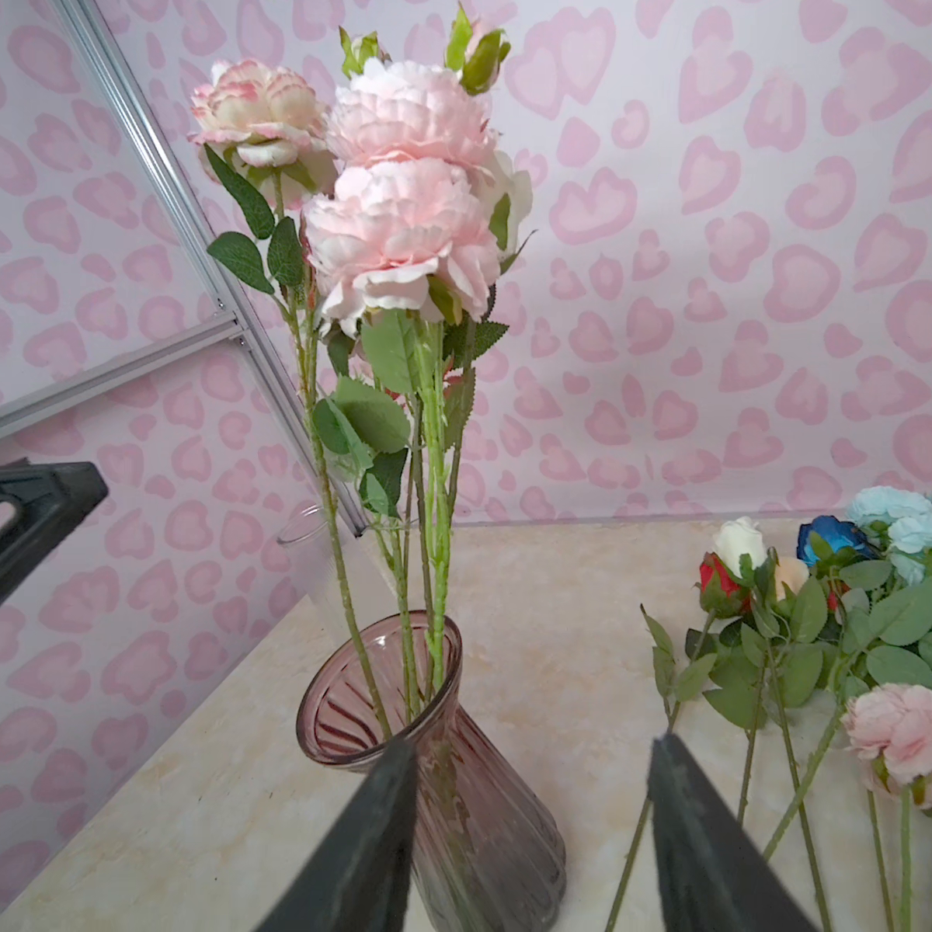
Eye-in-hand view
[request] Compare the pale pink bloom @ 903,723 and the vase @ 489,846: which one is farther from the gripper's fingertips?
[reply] the pale pink bloom
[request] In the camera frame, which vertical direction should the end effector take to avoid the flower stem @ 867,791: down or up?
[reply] up
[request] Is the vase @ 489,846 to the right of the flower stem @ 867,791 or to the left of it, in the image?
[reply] left
